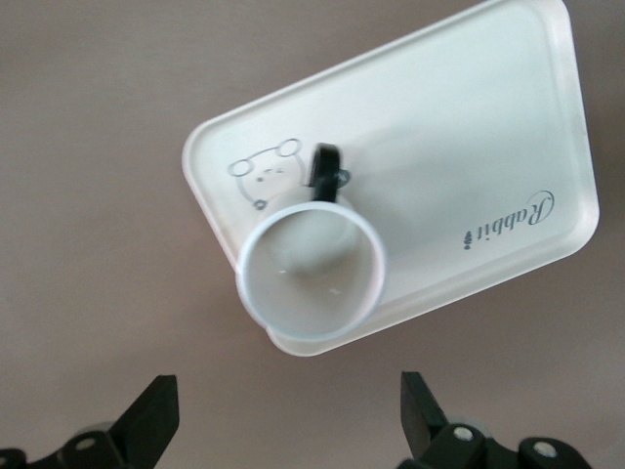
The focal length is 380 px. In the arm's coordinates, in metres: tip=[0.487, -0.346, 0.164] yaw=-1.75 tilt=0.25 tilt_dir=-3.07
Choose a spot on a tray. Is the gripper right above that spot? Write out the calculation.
Tray: pixel (456, 124)
Going straight down, the gripper lands at: (290, 250)
Gap right in the picture: about 0.136 m
Gap up in the picture: about 0.101 m
Picture right, in the arm's axes = (cos(yaw), sin(yaw)) = (cos(-1.75), sin(-1.75)) = (-0.178, -0.984)
Picture up, in the arm's axes = (-sin(yaw), cos(yaw)) = (0.984, -0.178)
Move = gap right * picture right + gap up * picture up = 0.136 * (-0.178, -0.984) + 0.101 * (0.984, -0.178) = (0.075, -0.152) m
Target = tip + move = (0.487, -0.346) + (0.075, -0.152) = (0.562, -0.498) m
Distance to move = sqrt(0.075^2 + (-0.152)^2) = 0.169 m
Lined up (within 0.02 m)? 0.169 >= 0.02, so no
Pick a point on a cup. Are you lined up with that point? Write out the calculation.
Cup: pixel (311, 264)
Going straight down, the gripper lands at: (290, 250)
Gap right in the picture: about 0.017 m
Gap up in the picture: about -0.012 m
Picture right, in the arm's axes = (cos(yaw), sin(yaw)) = (cos(-1.75), sin(-1.75)) = (-0.178, -0.984)
Picture up, in the arm's axes = (-sin(yaw), cos(yaw)) = (0.984, -0.178)
Move = gap right * picture right + gap up * picture up = 0.017 * (-0.178, -0.984) + (-0.012) * (0.984, -0.178) = (-0.015, -0.015) m
Target = tip + move = (0.487, -0.346) + (-0.015, -0.015) = (0.472, -0.361) m
Distance to move = sqrt((-0.015)^2 + (-0.015)^2) = 0.021 m
Lined up (within 0.02 m)? 0.021 >= 0.02, so no
